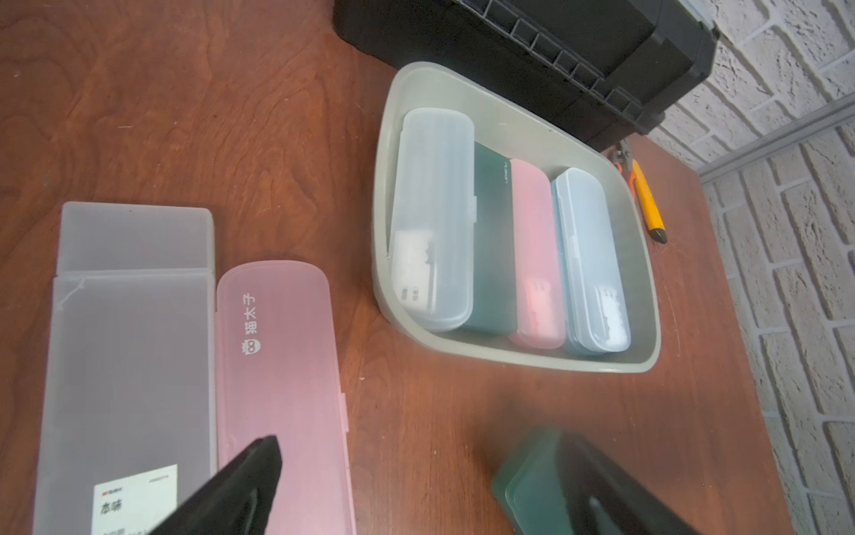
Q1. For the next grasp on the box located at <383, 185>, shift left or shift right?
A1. That's left.

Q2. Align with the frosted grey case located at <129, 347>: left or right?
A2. Left, no doubt.

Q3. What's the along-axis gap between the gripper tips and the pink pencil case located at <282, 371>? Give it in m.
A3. Estimated 0.092 m.

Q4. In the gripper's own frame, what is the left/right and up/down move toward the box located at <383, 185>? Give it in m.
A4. Aligning the claw with the box located at <383, 185> in the gripper frame takes 0.028 m to the left and 0.043 m up.

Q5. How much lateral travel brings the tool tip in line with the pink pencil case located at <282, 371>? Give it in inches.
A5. Just about 3.7 in to the left.

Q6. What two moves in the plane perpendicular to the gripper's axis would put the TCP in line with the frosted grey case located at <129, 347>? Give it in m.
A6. You'd move 0.164 m to the left and 0.021 m down.

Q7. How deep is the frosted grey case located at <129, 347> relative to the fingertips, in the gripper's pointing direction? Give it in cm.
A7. 7.1 cm.

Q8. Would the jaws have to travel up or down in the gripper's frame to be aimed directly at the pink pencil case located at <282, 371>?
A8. In the gripper's own frame, pointing straight at the pink pencil case located at <282, 371> requires the gripper to move down.

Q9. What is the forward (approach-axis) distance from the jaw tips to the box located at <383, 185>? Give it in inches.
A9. It's 6.5 in.

